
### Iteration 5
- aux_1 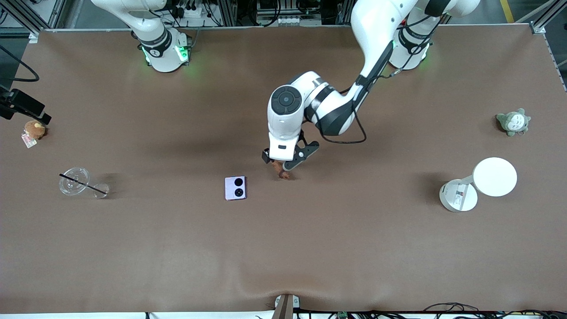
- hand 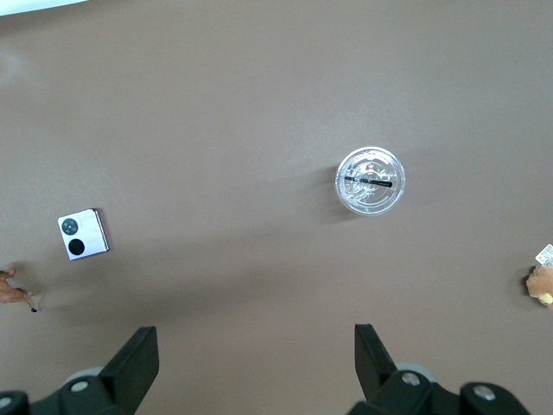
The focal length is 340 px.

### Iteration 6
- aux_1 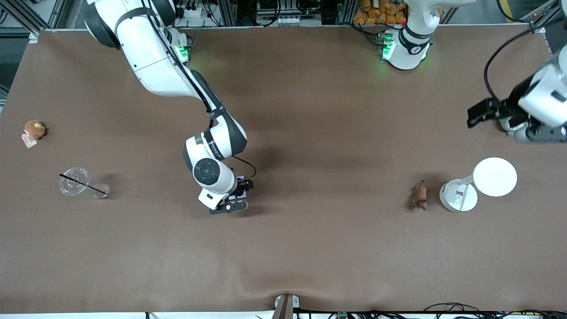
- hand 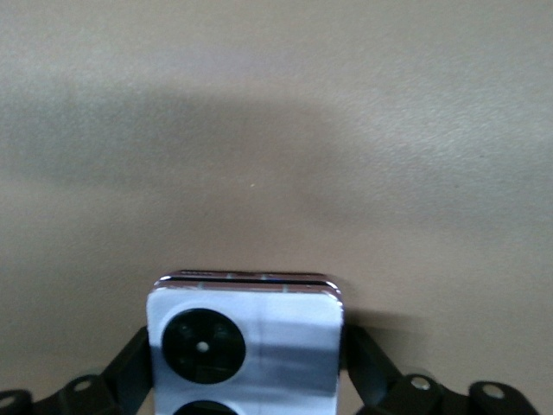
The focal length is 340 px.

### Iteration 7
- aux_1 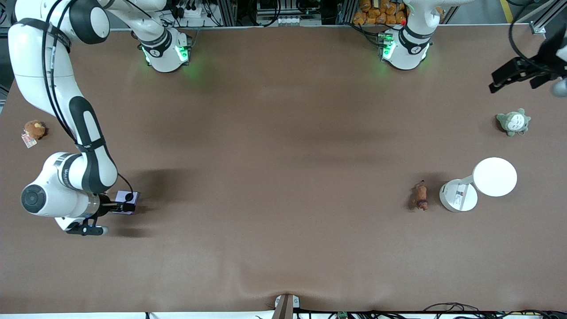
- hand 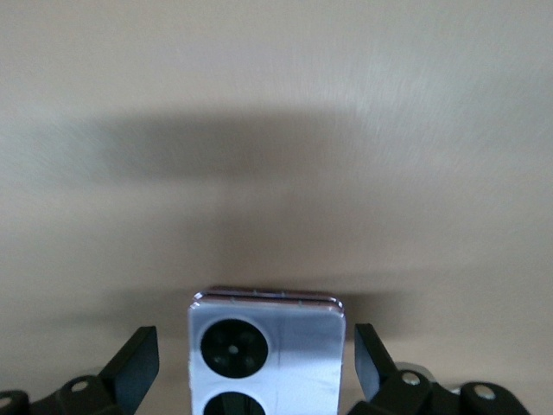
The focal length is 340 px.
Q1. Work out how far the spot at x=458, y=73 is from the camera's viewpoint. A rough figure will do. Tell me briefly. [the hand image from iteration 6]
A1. Maybe 0.12 m.

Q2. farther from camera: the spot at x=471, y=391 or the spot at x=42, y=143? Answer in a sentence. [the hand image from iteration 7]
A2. The spot at x=42, y=143 is more distant.

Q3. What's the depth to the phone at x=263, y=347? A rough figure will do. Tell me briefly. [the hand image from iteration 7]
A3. Estimated at 0.15 m.

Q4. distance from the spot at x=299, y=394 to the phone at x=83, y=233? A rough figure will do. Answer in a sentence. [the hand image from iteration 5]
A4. The distance is about 0.52 m.

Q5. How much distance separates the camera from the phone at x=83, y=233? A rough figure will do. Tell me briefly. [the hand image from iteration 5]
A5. About 0.64 m from the camera.

